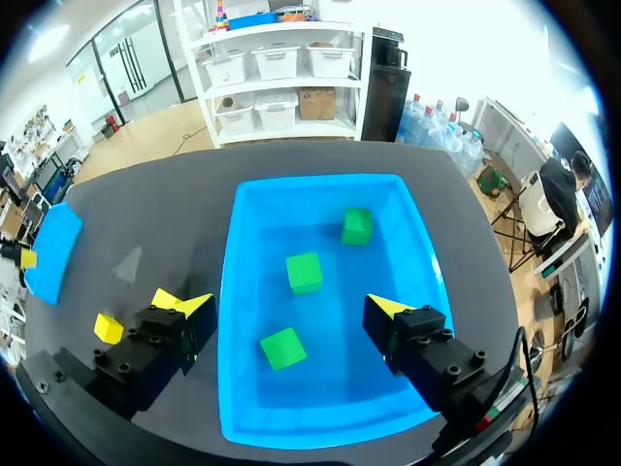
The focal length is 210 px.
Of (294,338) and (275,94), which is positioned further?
(275,94)

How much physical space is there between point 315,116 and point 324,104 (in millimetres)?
129

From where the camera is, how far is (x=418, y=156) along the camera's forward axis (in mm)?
321

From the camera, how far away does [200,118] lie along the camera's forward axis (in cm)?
204.6

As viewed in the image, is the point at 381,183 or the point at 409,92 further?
the point at 409,92

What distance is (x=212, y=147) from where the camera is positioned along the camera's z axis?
5.403ft

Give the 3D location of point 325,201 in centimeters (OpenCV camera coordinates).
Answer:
(2.8, -2.6, 21.0)

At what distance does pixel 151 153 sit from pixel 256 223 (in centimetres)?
234.3

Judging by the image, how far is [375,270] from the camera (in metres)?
0.209

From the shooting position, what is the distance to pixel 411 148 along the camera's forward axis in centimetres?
33.6

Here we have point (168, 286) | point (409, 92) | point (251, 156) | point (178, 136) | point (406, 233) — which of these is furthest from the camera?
point (178, 136)

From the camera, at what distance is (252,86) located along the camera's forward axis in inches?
41.29

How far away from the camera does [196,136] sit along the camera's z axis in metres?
1.803

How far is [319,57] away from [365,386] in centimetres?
140.9

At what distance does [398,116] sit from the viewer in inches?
50.28

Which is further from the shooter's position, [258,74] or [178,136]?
[178,136]

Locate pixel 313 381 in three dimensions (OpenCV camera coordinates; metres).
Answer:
(0.015, 0.145, 0.152)

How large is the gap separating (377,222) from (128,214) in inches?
16.32

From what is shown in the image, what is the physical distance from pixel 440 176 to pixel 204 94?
55.59 inches

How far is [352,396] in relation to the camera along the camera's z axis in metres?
0.140

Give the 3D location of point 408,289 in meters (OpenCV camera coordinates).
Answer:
(0.107, 0.061, 0.171)

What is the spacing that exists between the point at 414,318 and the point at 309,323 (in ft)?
0.445

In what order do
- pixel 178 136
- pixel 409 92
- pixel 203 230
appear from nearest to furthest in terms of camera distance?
pixel 203 230 → pixel 409 92 → pixel 178 136
